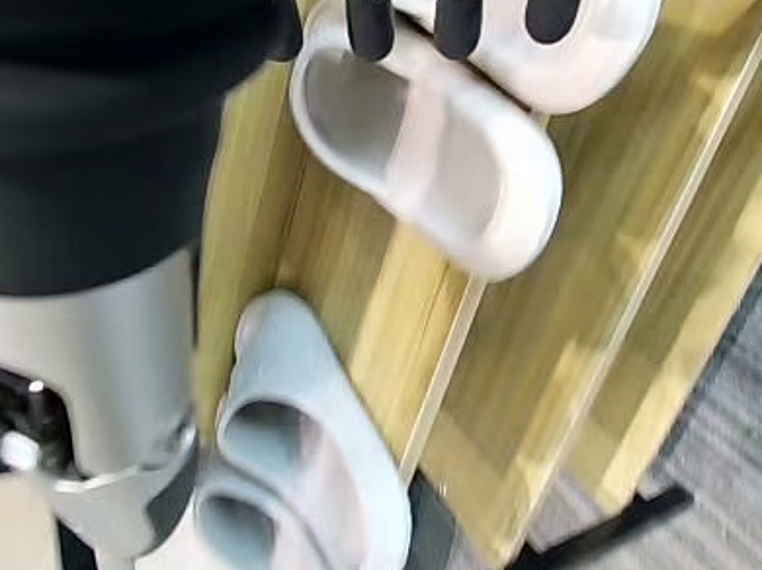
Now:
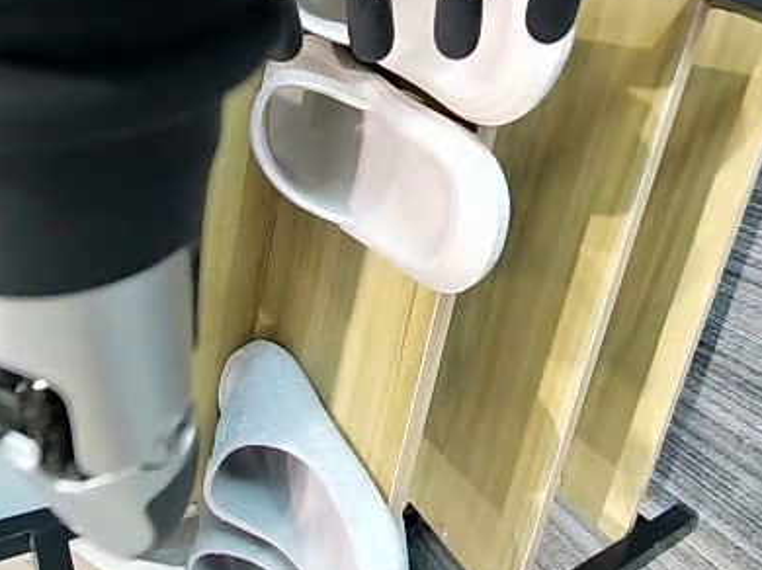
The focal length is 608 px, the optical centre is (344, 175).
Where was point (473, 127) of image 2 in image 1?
[527, 108]
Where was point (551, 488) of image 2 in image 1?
[557, 464]
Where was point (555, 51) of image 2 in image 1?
[630, 38]
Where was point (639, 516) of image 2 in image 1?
[637, 494]
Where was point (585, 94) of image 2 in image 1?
[641, 75]
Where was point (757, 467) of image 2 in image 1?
[761, 460]
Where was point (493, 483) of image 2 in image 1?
[498, 449]
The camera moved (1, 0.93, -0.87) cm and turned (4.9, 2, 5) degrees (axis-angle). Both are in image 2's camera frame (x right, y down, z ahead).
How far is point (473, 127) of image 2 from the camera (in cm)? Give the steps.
Match in image 1: (527, 108)
Lens distortion: small
Corrected for the turn = (527, 108) rotated by (-4.9, -2, -5) degrees = (499, 146)
Parallax in x = 499 - 473 = 26 px
Pixels from centre = 499 - 344 = 155 px
Depth = (focal length * move right - pixels from centre * move ahead) / parallax = (608 * 1 - 155 * (-0.87)) / 26 = (608 - (-134.85)) / 26 = 742.85 / 26 = 28.6 cm
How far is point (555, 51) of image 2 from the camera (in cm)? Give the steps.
Match in image 1: (630, 38)
Lens distortion: small
Corrected for the turn = (630, 38) rotated by (-4.9, -2, -5) degrees = (590, 71)
Parallax in x = 590 - 555 = 35 px
Pixels from centre = 590 - 344 = 246 px
Depth = (focal length * move right - pixels from centre * move ahead) / parallax = (608 * 1 - 246 * (-0.87)) / 35 = (608 - (-214.02)) / 35 = 822.02 / 35 = 23.5 cm
